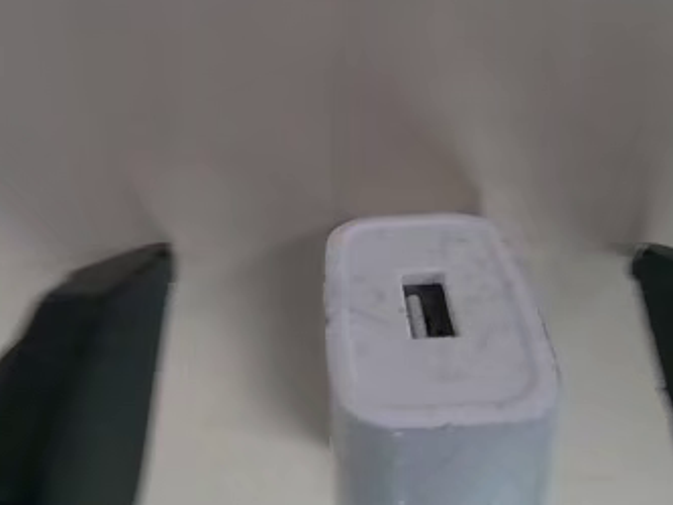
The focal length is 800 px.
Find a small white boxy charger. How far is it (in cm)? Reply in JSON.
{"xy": [437, 423], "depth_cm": 7.5}
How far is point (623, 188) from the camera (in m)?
0.101
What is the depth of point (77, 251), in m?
0.102
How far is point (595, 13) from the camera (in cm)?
9.0
